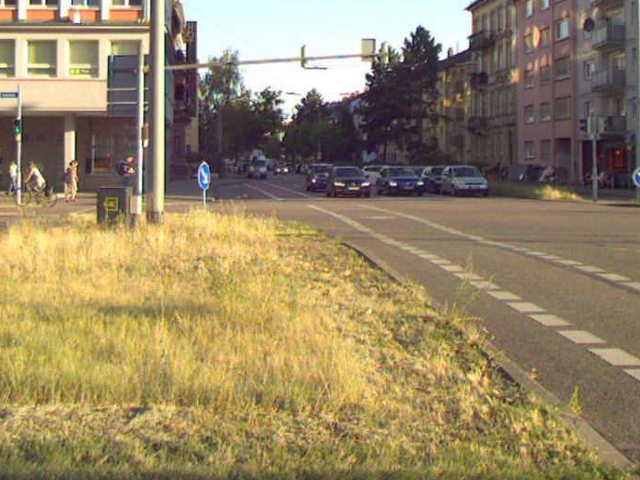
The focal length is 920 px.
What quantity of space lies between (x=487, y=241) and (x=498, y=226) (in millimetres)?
3698

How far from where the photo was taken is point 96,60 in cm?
4336

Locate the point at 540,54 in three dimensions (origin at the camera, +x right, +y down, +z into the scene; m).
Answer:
(17.35, -14.33, 74.77)

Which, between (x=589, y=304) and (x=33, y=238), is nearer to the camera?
(x=589, y=304)

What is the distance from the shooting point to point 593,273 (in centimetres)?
1106

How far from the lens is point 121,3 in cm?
4363

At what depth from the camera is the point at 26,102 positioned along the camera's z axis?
4395 cm

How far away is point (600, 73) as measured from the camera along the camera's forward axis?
61442mm

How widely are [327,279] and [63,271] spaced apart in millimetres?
2797

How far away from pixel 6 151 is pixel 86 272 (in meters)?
42.8

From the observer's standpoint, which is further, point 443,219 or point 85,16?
point 85,16

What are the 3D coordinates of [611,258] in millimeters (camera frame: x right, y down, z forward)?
(3642, 175, 12380)

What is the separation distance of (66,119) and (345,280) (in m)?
38.9

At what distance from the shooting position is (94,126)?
50195 mm

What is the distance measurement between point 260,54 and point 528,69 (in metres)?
45.7

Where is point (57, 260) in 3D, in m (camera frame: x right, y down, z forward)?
(-2.98, 0.25, 10.18)

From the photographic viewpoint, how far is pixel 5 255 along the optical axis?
10321mm

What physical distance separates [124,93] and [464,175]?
1708 centimetres

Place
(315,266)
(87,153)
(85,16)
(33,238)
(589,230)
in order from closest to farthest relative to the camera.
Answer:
(315,266)
(33,238)
(589,230)
(85,16)
(87,153)

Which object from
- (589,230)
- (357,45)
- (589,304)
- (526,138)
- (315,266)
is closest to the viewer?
(589,304)

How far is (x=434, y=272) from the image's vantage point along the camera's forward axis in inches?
428

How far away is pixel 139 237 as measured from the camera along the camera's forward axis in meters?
13.2

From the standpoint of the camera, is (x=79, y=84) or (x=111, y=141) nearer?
(x=79, y=84)
